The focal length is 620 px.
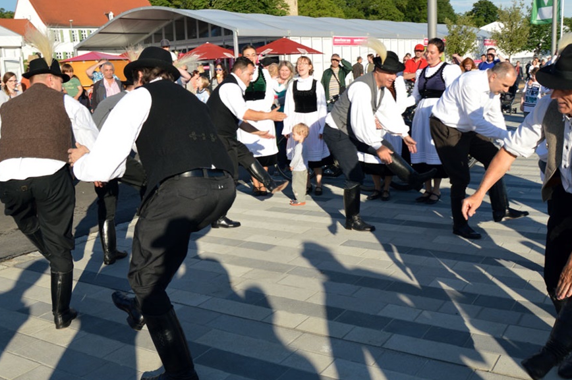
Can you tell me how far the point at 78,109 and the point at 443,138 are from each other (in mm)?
3799

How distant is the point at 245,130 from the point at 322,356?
4.17m

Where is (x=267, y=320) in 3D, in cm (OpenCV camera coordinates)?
(-13, 97, 454)

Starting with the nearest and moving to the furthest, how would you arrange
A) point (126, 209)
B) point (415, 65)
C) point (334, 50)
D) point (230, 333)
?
point (230, 333), point (126, 209), point (415, 65), point (334, 50)

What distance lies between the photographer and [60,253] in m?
4.51

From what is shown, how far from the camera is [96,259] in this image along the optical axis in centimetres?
635

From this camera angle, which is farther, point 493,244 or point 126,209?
point 126,209

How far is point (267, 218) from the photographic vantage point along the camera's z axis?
771cm

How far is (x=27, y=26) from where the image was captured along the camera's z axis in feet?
16.4

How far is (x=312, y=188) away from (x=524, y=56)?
4213cm

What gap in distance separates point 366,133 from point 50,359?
383 centimetres

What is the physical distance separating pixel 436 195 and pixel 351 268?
9.68 feet

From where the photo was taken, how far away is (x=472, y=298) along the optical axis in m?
4.74

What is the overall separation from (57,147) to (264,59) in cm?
1204

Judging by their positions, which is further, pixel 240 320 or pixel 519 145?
pixel 240 320

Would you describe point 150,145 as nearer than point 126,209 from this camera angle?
Yes

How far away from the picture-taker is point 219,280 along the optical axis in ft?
17.9

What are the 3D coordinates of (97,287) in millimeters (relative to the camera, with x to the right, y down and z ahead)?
(-1673, 868, 5470)

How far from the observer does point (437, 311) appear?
452cm

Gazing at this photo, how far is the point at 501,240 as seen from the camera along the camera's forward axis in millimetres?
6164

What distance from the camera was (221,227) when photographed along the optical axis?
7.34m

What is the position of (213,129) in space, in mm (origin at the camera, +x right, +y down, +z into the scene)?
(-420, -353, 3599)

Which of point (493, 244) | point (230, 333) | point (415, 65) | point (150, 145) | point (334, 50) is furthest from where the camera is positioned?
point (334, 50)
